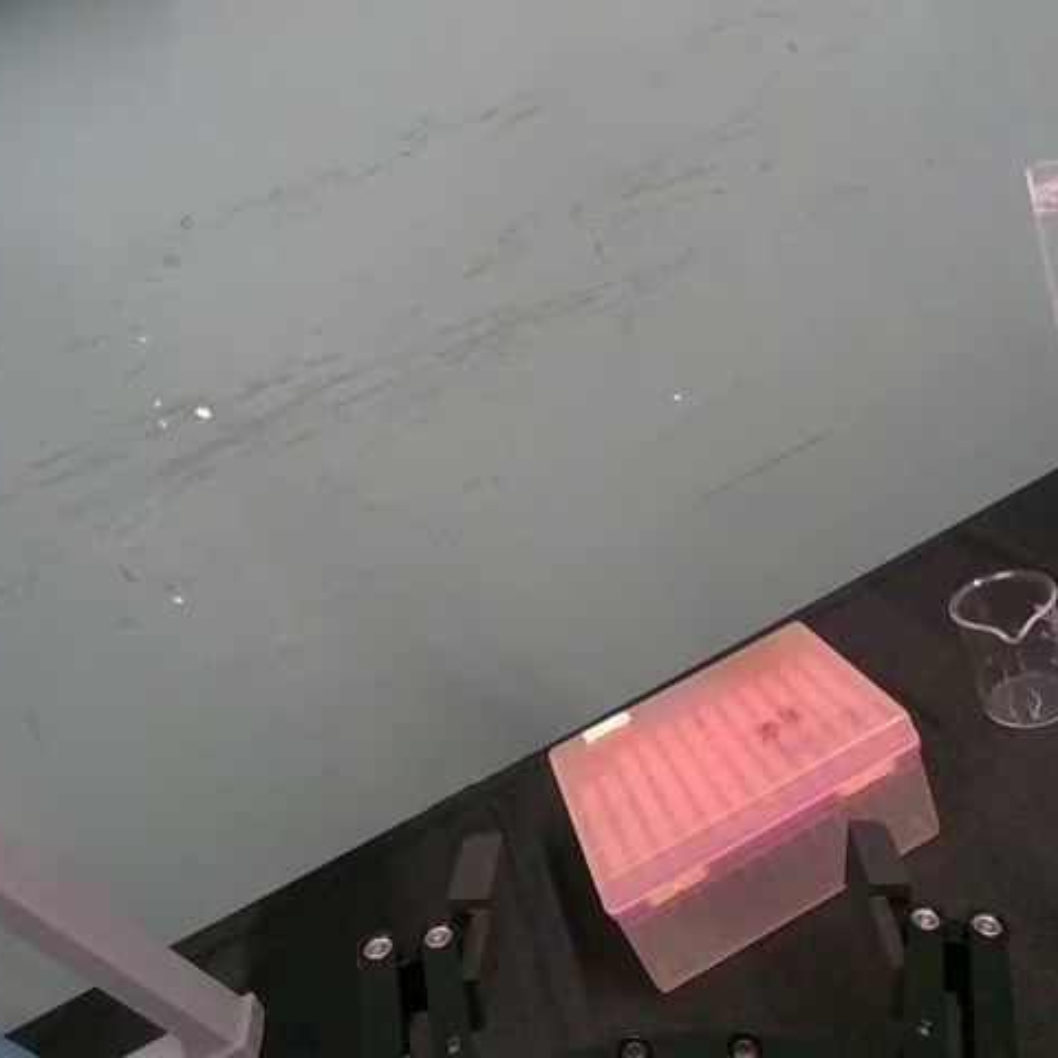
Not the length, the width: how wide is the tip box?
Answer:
11.9 cm.
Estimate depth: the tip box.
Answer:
29.6 cm.
